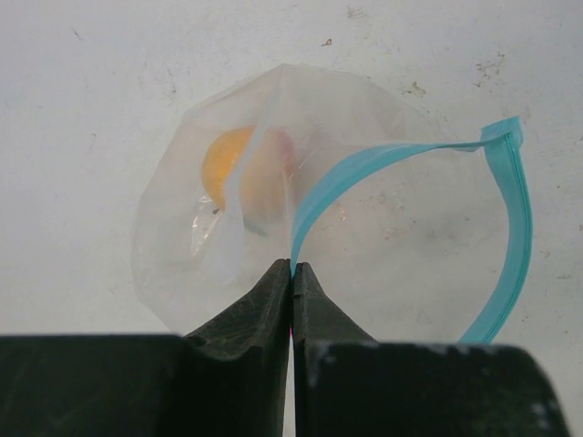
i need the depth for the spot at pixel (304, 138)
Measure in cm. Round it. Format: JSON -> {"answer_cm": 37}
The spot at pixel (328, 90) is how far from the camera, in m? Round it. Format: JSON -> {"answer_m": 0.37}
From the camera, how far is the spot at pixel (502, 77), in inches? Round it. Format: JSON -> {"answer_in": 14}
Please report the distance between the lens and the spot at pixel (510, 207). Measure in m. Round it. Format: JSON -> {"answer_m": 0.33}
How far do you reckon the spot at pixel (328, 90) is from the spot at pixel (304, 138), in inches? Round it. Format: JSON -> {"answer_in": 2}
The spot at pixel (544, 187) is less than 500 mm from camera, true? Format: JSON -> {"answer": true}
